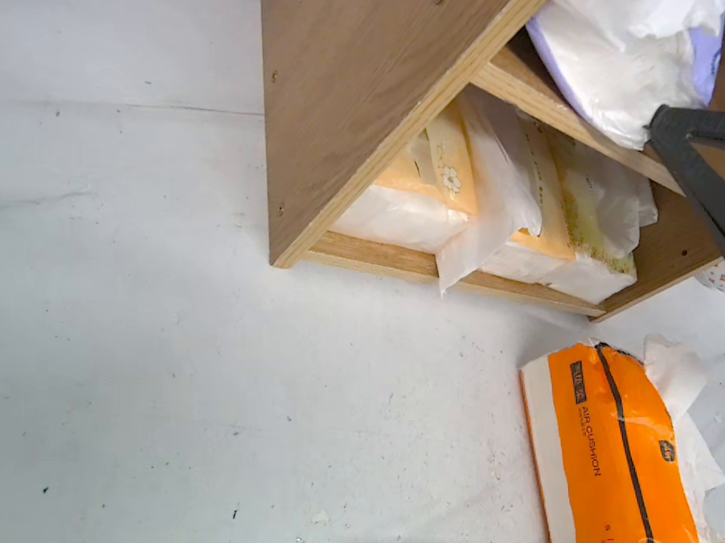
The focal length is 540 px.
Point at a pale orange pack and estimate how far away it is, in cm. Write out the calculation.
Location: (600, 423)
Opposite edges: (541, 491), (677, 464)
Span in pixels = √((677 - 541)² + (491 - 464)²) = 139 px
Actual span ≈ 8.8 cm
Distance from the camera = focal length × actual span / span in pixels = 540 × 8.8 / 139 = 34.2 cm
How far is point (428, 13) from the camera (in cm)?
21.6
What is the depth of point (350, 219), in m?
0.30
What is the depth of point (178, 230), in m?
0.28
